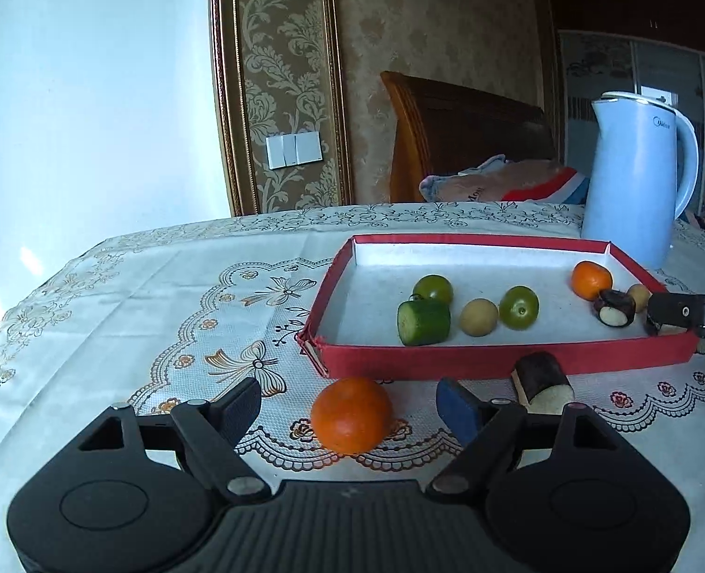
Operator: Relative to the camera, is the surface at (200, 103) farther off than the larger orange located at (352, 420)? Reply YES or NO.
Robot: YES.
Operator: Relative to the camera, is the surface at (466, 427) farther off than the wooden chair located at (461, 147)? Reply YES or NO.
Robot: NO.
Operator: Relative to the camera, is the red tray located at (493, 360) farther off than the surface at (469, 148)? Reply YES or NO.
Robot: NO.
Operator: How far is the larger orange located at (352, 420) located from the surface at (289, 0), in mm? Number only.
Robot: 1084
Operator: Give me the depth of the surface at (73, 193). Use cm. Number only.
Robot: 62.2
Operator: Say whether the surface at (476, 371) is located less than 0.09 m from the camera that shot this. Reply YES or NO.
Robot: NO.
